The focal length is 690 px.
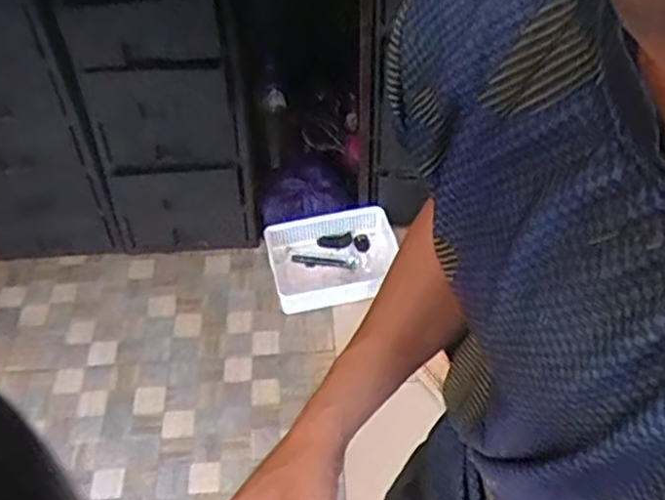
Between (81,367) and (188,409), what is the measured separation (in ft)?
1.017

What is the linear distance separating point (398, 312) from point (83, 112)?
1.414m

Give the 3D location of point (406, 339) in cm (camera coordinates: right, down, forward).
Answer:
(5.7, 6.9, 53.3)

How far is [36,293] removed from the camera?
1887mm

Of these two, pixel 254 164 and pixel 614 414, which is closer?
pixel 614 414

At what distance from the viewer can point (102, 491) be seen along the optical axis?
145.9 centimetres

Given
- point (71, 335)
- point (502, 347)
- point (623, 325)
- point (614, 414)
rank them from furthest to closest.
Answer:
point (71, 335) > point (502, 347) > point (614, 414) > point (623, 325)

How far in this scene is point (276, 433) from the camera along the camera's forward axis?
1.551 m

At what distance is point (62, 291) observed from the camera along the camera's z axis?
73.36 inches

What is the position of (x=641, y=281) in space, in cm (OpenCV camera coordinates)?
(9.8, 1.0, 22.0)

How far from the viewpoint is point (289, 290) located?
5.910ft

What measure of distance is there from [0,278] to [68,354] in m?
0.374

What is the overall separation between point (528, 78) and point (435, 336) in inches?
12.57

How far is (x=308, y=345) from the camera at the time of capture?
1.702 m

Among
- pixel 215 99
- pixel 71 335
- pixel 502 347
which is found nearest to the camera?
pixel 502 347

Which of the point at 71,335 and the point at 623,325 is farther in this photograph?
the point at 71,335

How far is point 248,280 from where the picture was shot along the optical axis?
1.893m

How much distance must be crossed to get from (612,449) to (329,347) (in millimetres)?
1464

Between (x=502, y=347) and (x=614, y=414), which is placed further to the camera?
(x=502, y=347)

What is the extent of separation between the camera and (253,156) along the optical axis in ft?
5.853

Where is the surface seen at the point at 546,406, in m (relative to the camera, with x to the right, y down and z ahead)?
(0.089, 0.065, 0.289)

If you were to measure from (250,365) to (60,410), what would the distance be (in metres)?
0.448

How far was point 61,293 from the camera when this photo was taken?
1.863 m
